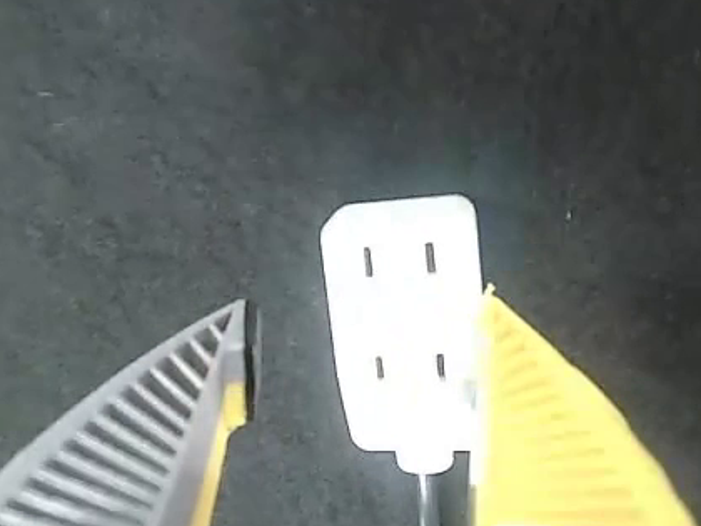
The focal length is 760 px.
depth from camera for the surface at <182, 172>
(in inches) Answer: about 6.7 in
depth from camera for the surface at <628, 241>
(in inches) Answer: about 6.2 in
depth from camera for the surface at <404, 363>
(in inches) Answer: about 5.6 in
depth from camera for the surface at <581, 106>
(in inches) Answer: about 6.1 in
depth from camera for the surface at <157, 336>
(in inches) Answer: about 7.1 in
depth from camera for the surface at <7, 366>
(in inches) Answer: about 7.4 in
